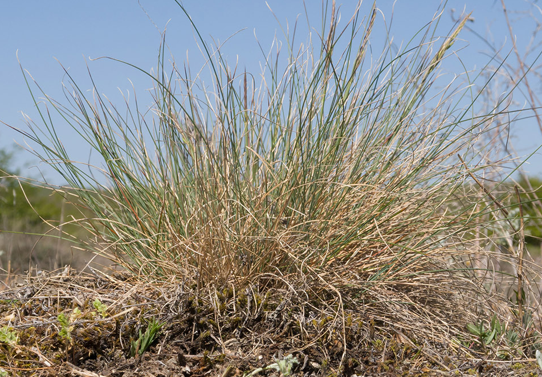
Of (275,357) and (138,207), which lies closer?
(275,357)

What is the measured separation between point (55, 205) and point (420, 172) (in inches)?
483

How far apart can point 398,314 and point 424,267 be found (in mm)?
389

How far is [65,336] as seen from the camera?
231 centimetres

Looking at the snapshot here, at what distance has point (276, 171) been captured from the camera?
2694mm

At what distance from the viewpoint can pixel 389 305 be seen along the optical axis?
2560 millimetres

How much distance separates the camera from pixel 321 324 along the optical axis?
2375 mm

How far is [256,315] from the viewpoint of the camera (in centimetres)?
238

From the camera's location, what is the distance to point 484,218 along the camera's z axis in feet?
12.0

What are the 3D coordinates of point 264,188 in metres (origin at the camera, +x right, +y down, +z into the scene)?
(-0.03, 0.00, 2.53)

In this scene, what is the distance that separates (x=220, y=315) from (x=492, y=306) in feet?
4.51

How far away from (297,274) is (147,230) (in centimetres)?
76

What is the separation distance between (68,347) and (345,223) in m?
1.23

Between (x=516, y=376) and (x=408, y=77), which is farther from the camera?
(x=408, y=77)

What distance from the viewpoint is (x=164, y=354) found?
2348 millimetres

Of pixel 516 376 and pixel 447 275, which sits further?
pixel 447 275

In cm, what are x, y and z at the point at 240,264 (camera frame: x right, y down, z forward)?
(-13, 32, 252)

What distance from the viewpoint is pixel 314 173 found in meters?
2.56

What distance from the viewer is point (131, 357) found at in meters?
2.35

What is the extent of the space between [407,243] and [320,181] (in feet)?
2.06

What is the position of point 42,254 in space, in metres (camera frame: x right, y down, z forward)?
(-3.51, 1.02, 9.07)
